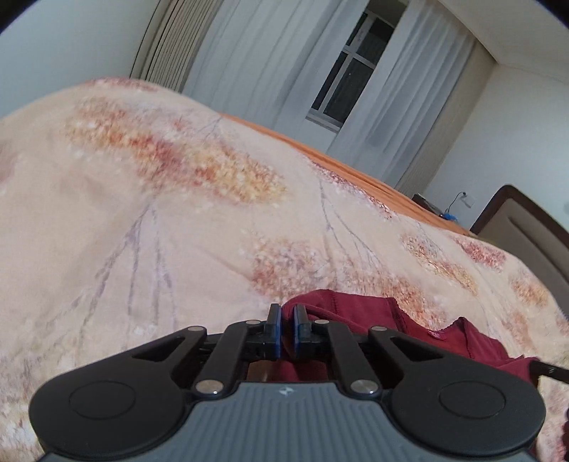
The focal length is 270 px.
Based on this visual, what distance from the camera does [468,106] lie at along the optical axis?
2.090 metres

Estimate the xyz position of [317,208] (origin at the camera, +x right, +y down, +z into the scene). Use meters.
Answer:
(0.040, -0.052, 0.362)

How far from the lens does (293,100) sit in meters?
2.091

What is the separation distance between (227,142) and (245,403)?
0.350 meters

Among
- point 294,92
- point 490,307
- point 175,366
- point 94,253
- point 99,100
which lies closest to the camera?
point 175,366

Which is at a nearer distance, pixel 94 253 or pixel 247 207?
pixel 94 253

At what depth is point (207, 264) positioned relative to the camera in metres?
0.191

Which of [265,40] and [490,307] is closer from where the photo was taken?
[490,307]

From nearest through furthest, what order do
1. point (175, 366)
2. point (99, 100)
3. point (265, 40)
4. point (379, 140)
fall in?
point (175, 366) → point (99, 100) → point (265, 40) → point (379, 140)

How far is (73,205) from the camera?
0.155 m

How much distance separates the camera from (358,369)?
65 mm

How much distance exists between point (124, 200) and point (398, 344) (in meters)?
0.218

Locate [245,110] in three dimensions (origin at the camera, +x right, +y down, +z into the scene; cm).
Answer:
(-37.6, -120.0, 209.3)

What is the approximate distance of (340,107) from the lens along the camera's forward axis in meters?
2.802

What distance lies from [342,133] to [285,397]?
257.0cm

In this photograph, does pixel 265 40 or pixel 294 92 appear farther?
pixel 294 92

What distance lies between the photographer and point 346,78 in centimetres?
260.5

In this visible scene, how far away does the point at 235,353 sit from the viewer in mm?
77

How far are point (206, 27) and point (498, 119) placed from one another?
2831mm

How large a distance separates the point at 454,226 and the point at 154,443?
1.965m

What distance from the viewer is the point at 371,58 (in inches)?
95.97

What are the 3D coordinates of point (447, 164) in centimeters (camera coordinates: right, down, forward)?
(174.1, -90.0, 241.0)

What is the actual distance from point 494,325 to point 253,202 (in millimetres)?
516
